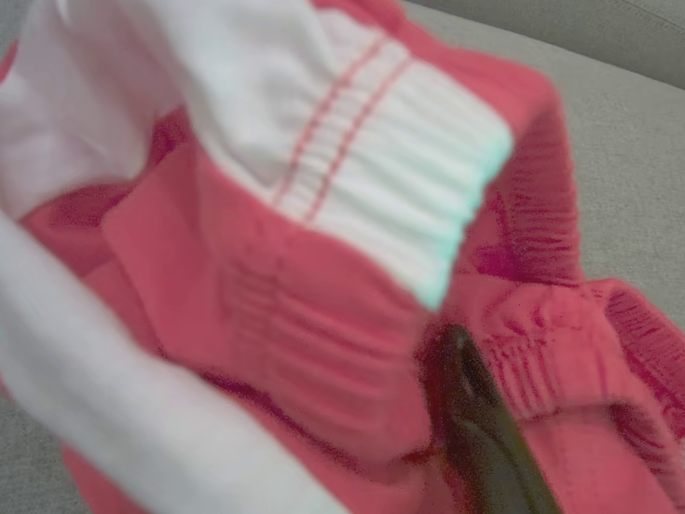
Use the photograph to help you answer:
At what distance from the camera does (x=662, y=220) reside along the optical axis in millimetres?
312

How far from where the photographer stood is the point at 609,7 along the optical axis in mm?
477

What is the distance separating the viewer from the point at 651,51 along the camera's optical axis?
51.4 centimetres

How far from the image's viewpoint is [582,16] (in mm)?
464

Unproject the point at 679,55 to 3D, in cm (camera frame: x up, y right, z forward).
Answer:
(25.4, 42.1, 53.2)

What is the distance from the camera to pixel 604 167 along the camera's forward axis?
0.30m

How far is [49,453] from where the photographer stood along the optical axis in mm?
166

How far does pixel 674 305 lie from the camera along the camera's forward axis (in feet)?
0.94

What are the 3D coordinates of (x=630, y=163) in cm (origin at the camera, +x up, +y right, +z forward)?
(6.9, 21.1, 31.8)

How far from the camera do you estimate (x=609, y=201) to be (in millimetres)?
297

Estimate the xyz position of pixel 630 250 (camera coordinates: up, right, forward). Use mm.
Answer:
(4, 194, 291)

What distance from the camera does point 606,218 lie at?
292 mm
